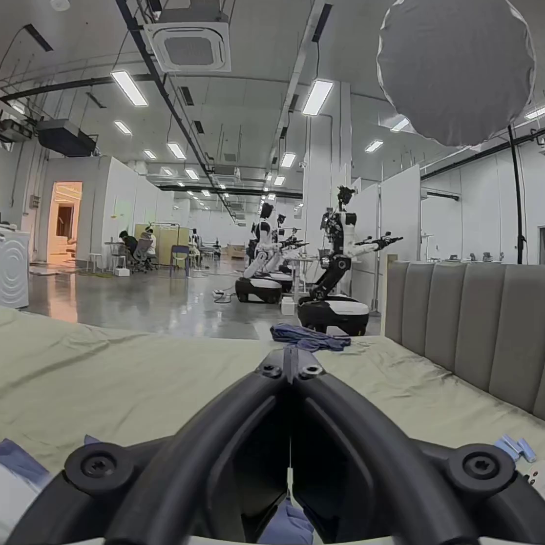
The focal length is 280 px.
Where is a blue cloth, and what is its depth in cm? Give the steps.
Position in the image: (311, 340)
Opposite edges: (270, 331), (345, 347)
Apparent span = sqrt((345 - 270)**2 + (347 - 331)**2) = 77 px
Real span ~ 31.5 cm
Depth = focal length * real span / apparent span = 280 * 31.5 / 77 = 114.5 cm
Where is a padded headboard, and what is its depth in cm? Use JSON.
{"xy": [474, 312], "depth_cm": 67.5}
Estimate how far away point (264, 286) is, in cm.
426.4
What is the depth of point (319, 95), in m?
4.412
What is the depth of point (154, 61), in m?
3.883
